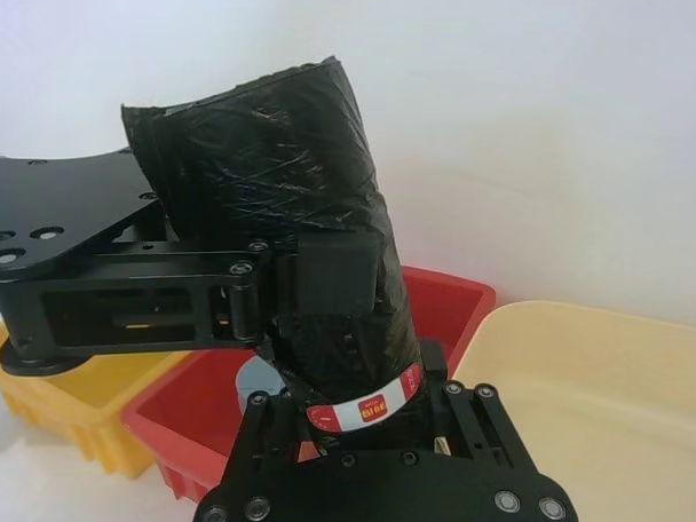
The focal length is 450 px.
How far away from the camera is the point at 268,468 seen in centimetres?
12.0

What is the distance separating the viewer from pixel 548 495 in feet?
0.328

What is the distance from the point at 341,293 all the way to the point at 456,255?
308 mm

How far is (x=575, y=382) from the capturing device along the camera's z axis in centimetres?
35.5

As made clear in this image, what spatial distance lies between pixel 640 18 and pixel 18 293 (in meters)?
0.335

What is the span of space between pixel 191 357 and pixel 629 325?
0.316 metres

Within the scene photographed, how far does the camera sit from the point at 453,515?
3.75 inches

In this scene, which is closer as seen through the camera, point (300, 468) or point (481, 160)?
point (300, 468)

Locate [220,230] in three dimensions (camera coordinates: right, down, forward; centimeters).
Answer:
(-2.9, -0.7, 10.2)

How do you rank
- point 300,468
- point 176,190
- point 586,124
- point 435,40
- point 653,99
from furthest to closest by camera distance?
point 435,40
point 586,124
point 653,99
point 300,468
point 176,190

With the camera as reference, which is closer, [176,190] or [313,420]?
[176,190]

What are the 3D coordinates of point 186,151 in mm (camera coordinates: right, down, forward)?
(-31, -21, 85)

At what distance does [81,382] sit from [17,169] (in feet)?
1.124

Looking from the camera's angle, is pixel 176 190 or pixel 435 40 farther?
pixel 435 40

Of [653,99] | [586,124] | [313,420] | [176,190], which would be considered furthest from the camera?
[586,124]

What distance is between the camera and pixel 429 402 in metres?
0.142

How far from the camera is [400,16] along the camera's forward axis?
1.087 ft

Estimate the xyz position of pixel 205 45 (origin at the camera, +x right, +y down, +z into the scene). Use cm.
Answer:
(-13.6, -20.6, 42.6)

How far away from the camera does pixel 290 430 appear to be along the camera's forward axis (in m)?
0.135

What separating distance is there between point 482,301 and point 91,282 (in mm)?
323

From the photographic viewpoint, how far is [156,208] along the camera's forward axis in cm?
10.5

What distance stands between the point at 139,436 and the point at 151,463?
7.3 cm

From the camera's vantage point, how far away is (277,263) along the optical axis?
105 mm
